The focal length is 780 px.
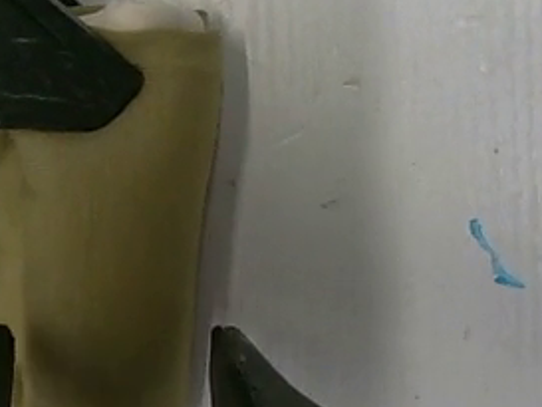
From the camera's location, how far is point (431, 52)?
14.9 centimetres

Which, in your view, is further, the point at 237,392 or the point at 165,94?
the point at 165,94

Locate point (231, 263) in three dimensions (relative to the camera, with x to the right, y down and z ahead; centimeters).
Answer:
(-0.9, 1.3, 16.5)

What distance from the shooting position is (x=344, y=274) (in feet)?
0.53

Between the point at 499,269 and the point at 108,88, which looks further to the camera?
the point at 499,269

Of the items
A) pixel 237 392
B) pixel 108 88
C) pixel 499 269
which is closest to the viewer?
pixel 237 392

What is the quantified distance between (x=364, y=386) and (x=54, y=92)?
0.09 metres

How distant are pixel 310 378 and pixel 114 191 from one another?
0.199 ft

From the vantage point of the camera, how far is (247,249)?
0.16 m

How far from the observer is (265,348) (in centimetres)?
16.9

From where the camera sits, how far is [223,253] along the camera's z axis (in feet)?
0.54

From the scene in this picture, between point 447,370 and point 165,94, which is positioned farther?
point 447,370

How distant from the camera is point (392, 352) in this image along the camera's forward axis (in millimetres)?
165

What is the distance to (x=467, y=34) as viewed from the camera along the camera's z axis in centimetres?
14.8

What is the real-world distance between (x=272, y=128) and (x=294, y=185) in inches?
0.49

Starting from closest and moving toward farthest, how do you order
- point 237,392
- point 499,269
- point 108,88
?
point 237,392, point 108,88, point 499,269

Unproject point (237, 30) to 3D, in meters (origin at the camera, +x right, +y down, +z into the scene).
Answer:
(-0.007, -0.034, 0.153)

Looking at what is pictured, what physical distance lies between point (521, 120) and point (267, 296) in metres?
0.06

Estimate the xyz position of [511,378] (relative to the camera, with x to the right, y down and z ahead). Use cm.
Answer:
(4.7, 3.5, 16.2)

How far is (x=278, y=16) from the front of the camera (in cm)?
15.1

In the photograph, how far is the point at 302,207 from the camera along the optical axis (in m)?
0.16

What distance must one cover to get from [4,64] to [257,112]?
0.169 ft
